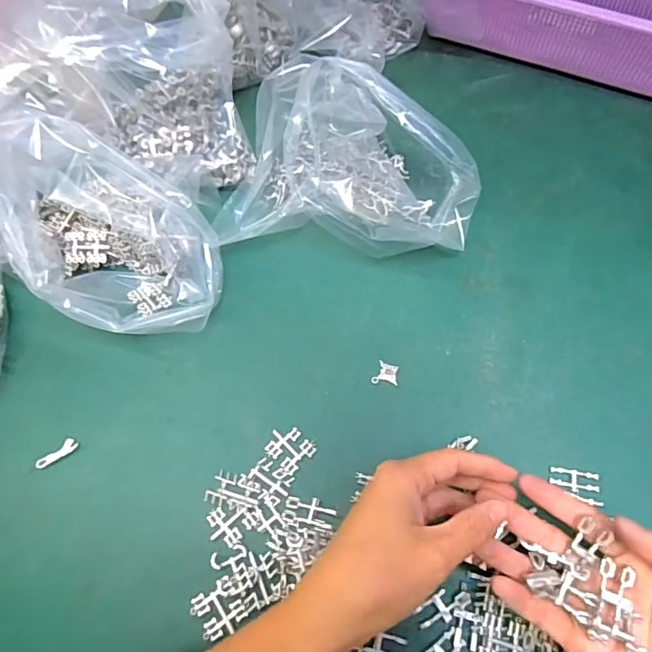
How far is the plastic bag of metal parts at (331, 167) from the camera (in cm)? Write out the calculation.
Edge pixels: (227, 201), (478, 201)
Real size ≈ 19.5 cm
Size in the image = 478 − 227 = 251 px
Focal length ≈ 510 px
Distance from the camera = focal length × real size / size in the image = 510 × 19.5 / 251 = 39.6 cm
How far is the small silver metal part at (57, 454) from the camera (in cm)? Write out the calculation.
Edge pixels: (36, 469), (76, 441)
Real size ≈ 3.3 cm
Size in the image = √((76 − 36)² + (469 − 441)²) = 49 px
Distance from the camera = focal length × real size / size in the image = 510 × 3.3 / 49 = 34.3 cm
